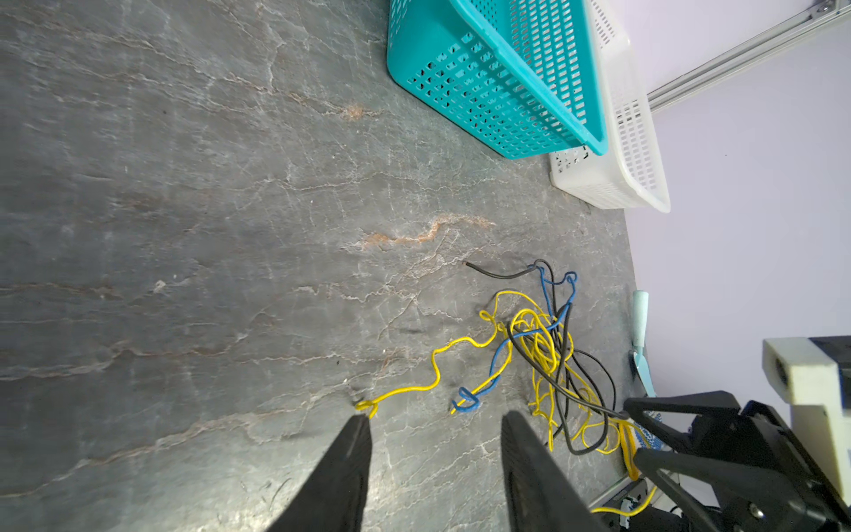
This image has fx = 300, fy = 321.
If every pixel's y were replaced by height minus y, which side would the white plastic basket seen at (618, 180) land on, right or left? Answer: right
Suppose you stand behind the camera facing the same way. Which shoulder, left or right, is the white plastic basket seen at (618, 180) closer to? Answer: right
